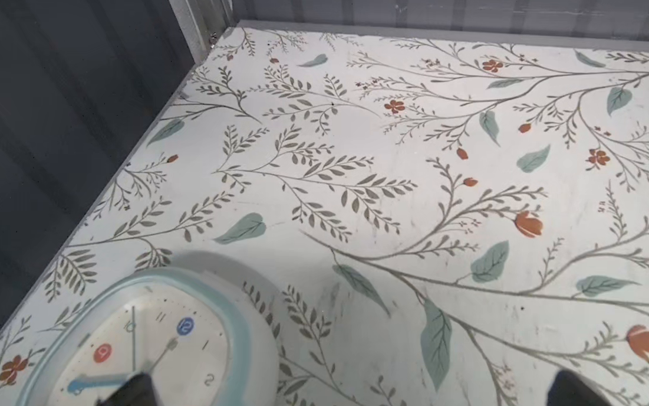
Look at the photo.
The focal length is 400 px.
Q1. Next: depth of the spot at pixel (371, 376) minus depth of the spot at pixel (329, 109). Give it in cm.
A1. approx. -11.1 cm

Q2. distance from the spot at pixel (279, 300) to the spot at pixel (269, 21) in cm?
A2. approx. 32.7 cm

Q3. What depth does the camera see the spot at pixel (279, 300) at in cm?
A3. approx. 22.6 cm

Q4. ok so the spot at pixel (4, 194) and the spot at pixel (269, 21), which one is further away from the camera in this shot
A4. the spot at pixel (269, 21)

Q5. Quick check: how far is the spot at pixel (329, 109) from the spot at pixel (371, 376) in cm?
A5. approx. 18.5 cm

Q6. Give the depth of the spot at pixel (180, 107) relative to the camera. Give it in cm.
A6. approx. 33.4 cm

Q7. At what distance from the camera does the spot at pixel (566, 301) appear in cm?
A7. approx. 20.2 cm

